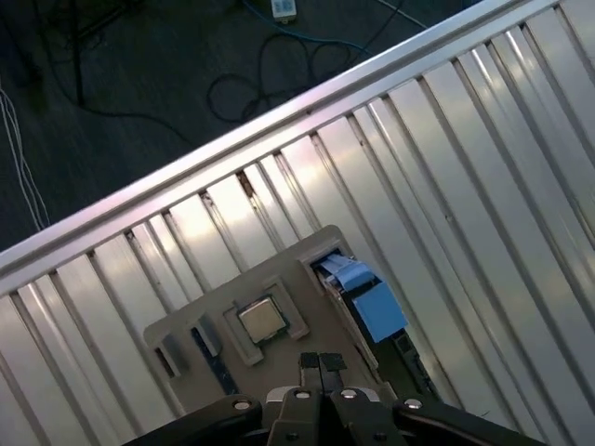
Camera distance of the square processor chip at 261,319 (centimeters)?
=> Estimated at 32.7 cm.
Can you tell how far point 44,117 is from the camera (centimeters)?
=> Around 116.1 cm.
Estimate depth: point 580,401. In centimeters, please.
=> Maybe 35.9 cm.
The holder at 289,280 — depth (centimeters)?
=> It's roughly 34.0 cm from the lens.
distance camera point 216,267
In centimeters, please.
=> Point 216,267 sits about 34.7 cm away.
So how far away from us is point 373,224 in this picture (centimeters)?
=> Maybe 35.5 cm.
